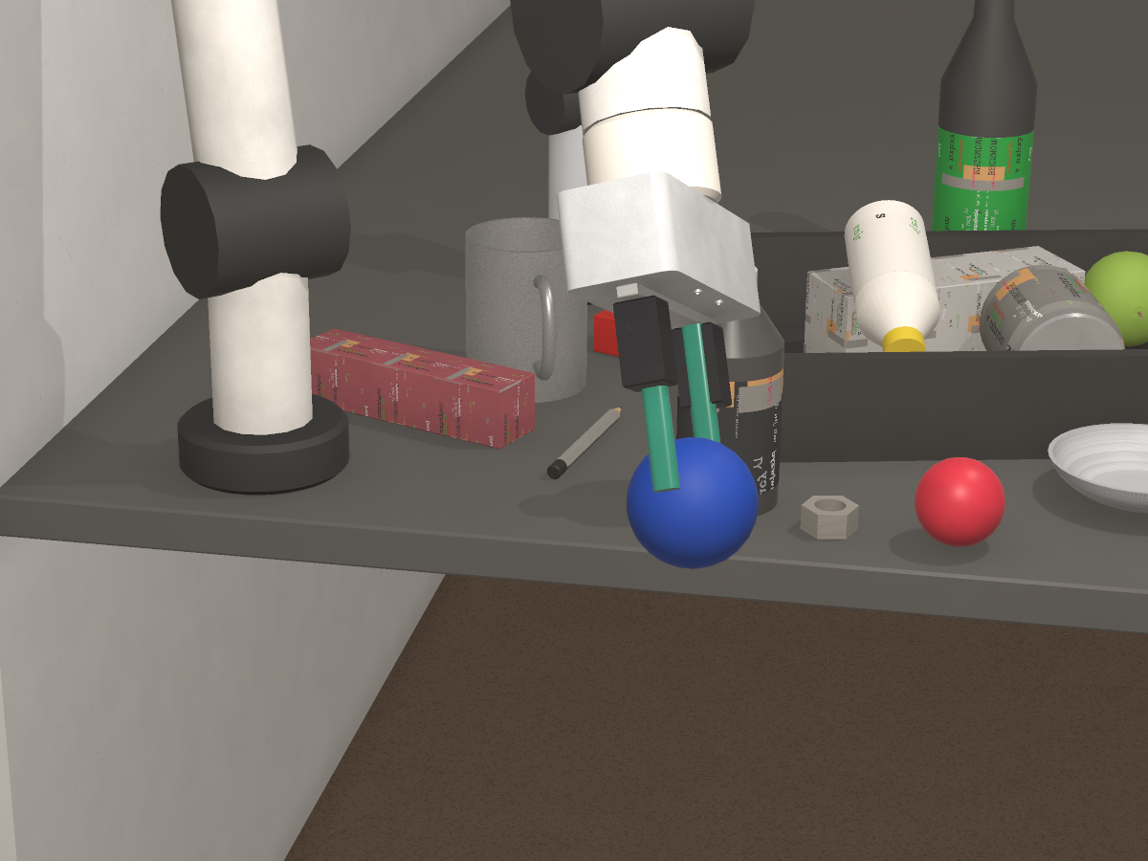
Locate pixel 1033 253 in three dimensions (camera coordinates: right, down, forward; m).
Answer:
(0.357, -0.137, 1.894)

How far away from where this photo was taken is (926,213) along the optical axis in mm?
2251

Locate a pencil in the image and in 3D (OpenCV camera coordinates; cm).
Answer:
(583, 443), at (0.6, 0.9, 168.3)

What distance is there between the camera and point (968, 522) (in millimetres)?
1516

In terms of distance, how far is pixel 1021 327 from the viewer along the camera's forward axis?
1730 millimetres

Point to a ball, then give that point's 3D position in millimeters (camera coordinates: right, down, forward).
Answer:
(960,501), at (240, 44, 1513)

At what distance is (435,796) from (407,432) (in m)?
0.86

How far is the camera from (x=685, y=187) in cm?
121.2

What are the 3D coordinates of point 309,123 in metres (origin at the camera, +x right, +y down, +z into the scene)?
(-0.247, -0.286, 2.276)

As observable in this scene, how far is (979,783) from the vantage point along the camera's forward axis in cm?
252.9

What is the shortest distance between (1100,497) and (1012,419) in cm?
11.4

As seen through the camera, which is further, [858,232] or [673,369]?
[858,232]

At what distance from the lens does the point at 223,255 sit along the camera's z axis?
154.9 centimetres

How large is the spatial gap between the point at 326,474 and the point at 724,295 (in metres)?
0.47

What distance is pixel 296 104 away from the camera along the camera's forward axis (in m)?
2.23

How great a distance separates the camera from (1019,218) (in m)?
1.95

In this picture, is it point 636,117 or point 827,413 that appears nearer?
point 636,117

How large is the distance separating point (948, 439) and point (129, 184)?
63.6 centimetres
